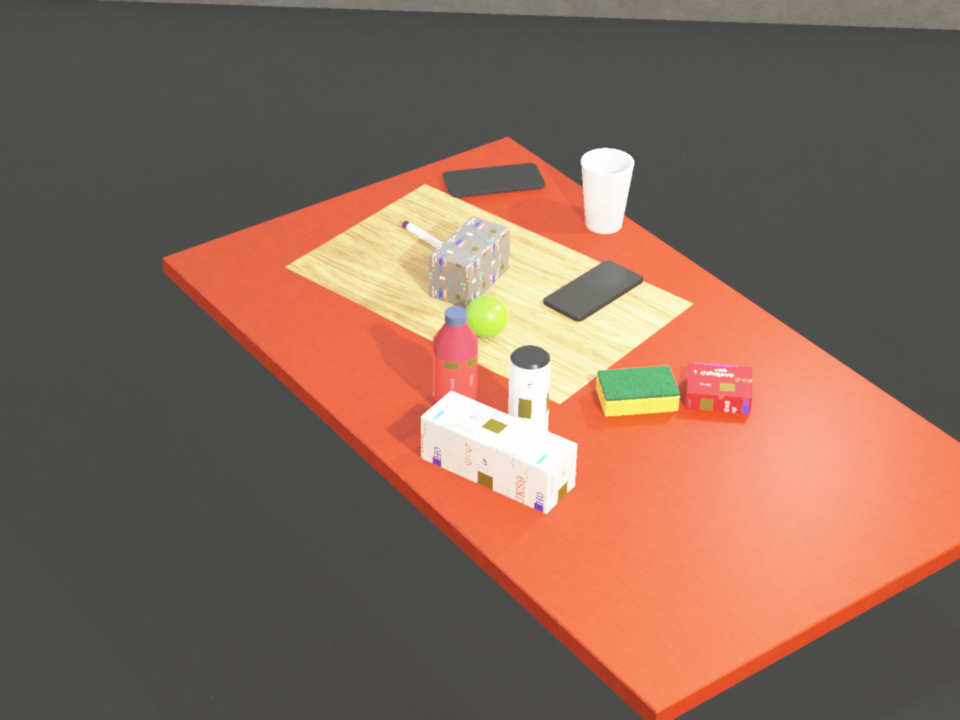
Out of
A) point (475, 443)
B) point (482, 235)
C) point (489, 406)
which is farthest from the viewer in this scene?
point (482, 235)

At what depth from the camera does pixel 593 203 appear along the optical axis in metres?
3.00

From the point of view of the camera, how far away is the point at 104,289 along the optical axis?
4.51 meters

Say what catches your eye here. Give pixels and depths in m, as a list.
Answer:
- marker (421, 234): 3.006 m
- sponge (637, 390): 2.654 m

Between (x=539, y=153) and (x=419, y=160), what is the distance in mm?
313

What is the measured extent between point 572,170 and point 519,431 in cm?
254.7

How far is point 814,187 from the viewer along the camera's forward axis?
493.9cm

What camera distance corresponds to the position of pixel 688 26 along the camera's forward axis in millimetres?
5666

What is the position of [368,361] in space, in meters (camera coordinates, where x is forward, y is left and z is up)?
(2.753, 0.157, -0.002)

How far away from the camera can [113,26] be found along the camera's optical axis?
5607 mm

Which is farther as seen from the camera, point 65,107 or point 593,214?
point 65,107

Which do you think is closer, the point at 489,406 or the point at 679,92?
the point at 489,406

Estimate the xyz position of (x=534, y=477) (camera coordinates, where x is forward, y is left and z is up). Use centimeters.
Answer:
(246.9, -6.9, -14.9)

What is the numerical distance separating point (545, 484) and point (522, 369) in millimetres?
160

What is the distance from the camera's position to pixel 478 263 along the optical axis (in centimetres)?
284.3

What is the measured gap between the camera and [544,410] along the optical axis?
257.4 centimetres

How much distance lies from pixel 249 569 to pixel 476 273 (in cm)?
113.0

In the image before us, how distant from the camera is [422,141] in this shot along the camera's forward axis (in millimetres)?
5096
